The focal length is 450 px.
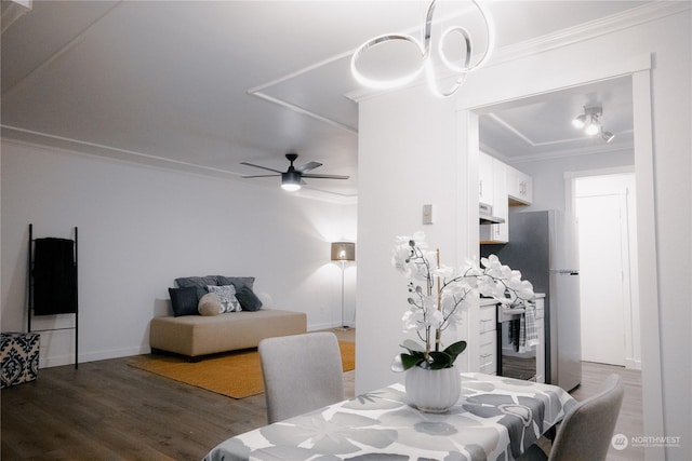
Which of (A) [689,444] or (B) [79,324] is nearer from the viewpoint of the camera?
(A) [689,444]

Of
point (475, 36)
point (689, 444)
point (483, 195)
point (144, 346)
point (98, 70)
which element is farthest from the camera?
point (144, 346)

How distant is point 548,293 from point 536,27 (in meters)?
2.67

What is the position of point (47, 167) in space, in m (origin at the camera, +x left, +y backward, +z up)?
(3.35, -5.00, 0.70)

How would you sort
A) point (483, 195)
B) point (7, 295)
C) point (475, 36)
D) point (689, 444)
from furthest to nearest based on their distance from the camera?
1. point (7, 295)
2. point (483, 195)
3. point (475, 36)
4. point (689, 444)

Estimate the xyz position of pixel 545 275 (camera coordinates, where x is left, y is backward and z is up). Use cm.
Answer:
(-192, -430, -44)

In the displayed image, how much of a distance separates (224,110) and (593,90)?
2.79 m

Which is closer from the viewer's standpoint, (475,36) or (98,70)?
(475,36)

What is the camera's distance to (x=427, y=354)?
1390 mm

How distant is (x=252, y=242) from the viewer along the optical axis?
7172mm

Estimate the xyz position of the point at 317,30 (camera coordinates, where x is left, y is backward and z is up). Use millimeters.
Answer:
(161, -2512, 1126)

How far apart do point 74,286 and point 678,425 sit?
5.42 metres

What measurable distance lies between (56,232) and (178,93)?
2.74 meters

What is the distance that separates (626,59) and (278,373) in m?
2.31

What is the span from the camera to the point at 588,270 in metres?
5.67

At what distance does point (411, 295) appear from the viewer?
3057mm

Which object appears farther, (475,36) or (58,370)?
(58,370)

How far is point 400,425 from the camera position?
126 cm

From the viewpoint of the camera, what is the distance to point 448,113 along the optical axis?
2.92 m

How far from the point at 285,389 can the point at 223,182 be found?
5.53 m

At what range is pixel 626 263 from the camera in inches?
214

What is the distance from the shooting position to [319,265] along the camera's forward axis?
830 centimetres

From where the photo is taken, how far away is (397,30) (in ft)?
8.21
